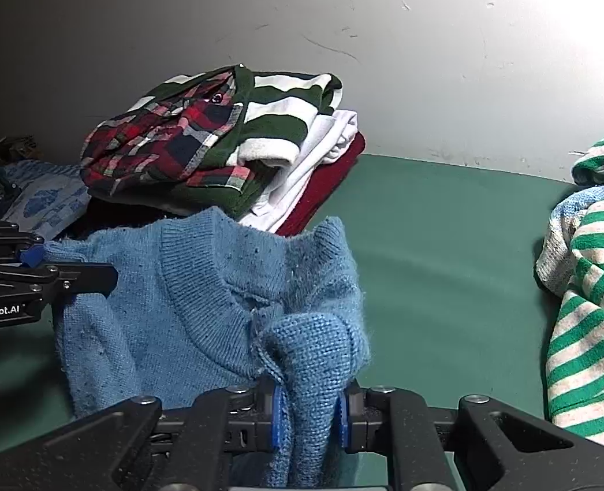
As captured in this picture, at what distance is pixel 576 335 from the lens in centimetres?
23.0

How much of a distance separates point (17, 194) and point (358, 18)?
70.3cm

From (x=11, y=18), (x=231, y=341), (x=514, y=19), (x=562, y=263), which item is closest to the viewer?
(x=231, y=341)

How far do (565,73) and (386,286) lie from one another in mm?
279

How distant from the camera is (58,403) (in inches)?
12.05

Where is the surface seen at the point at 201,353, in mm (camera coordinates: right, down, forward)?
(-54, 57, 220)

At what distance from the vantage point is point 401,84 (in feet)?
1.46

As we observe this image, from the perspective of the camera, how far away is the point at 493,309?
0.30 meters

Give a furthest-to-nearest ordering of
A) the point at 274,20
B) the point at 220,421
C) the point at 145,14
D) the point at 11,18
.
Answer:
1. the point at 11,18
2. the point at 145,14
3. the point at 274,20
4. the point at 220,421

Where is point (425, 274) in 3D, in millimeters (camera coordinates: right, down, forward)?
(101, 23, 343)

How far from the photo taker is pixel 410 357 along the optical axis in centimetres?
28.3

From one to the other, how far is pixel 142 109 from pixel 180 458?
426 millimetres

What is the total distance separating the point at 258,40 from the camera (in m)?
0.49

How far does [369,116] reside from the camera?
49.1cm

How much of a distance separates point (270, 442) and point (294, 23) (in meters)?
0.47

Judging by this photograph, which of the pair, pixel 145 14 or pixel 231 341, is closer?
pixel 231 341

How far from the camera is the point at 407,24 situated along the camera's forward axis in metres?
0.40

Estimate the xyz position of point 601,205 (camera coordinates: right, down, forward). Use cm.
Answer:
(19.9, -2.9, 23.6)

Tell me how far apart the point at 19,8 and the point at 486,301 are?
960 mm

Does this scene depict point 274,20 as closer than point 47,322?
No

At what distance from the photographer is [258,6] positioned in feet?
1.51

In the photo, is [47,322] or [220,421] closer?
[220,421]

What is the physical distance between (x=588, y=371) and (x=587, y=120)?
0.901 ft
